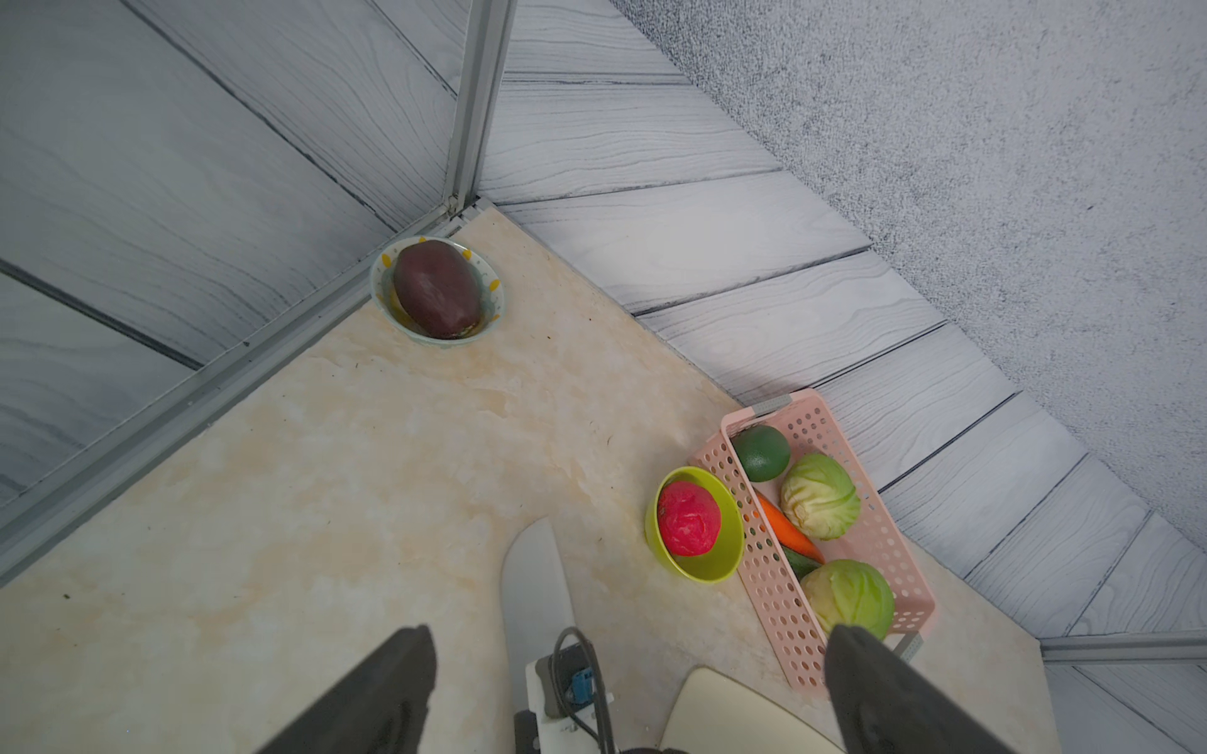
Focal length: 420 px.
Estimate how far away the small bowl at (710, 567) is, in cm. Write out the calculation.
Actual size: about 10.1 cm
Edge pixels: (675, 572), (720, 481)
Size in pixels = sqrt((720 - 675)^2 + (572 - 481)^2) = 102 px
Distance = focal length * actual size / size in pixels = 420 * 10.1 / 102 = 41.6 cm
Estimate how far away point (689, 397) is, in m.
0.573
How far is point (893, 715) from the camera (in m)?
0.068
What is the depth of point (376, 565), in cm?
33.0
